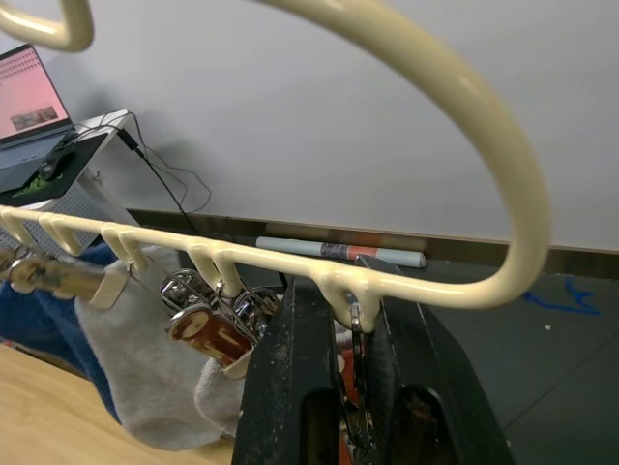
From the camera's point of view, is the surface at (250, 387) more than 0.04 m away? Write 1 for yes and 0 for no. 1
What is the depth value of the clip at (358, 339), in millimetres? 79 mm
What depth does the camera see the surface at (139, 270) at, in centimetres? 10.7 cm
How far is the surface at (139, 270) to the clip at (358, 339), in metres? 0.066 m
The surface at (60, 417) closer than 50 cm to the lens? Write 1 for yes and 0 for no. 1
